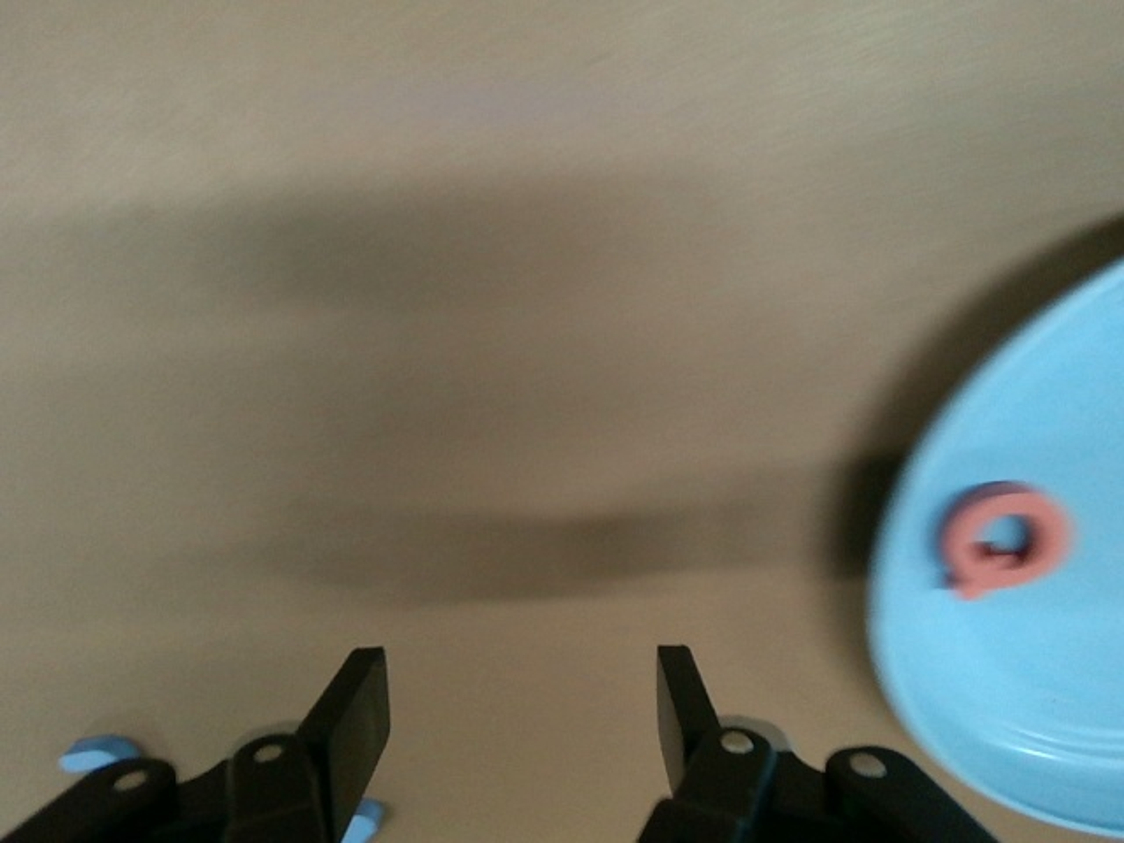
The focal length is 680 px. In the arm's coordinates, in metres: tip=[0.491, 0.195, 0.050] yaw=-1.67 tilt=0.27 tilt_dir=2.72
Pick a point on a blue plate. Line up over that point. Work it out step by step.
Blue plate: at (1054, 701)
Where the gripper would land: (546, 547)
Offset right in the picture ≈ 0.165 m
Offset up in the picture ≈ -0.050 m
Picture right, in the arm's axes = (cos(yaw), sin(yaw)) = (cos(-1.67), sin(-1.67)) = (-0.099, -0.995)
Picture up, in the arm's axes = (-sin(yaw), cos(yaw)) = (0.995, -0.099)
Move = offset right × picture right + offset up × picture up = 0.165 × (-0.099, -0.995) + (-0.050) × (0.995, -0.099) = (-0.066, -0.159) m
New position = tip + move = (0.491, 0.195) + (-0.066, -0.159) = (0.425, 0.036) m
Length of the move = √((-0.066)² + (-0.159)²) = 0.172 m
Lined up to begin with (within 0.02 m)? 0.172 ≥ 0.02, so no
